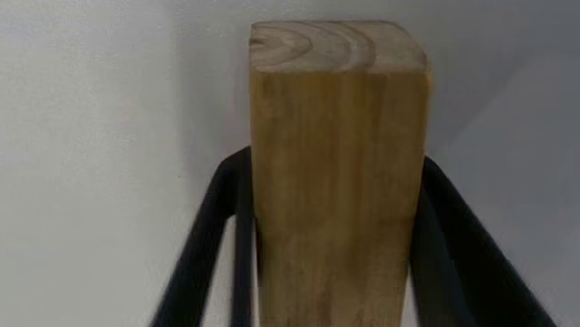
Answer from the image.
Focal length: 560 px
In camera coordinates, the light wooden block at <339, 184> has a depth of 3.6 in.
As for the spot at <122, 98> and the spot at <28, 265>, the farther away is the spot at <28, 265>.
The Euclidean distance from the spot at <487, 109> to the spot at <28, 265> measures 4.9 in.
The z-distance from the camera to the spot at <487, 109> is 4.6 in.
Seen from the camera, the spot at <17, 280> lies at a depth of 6.1 in.
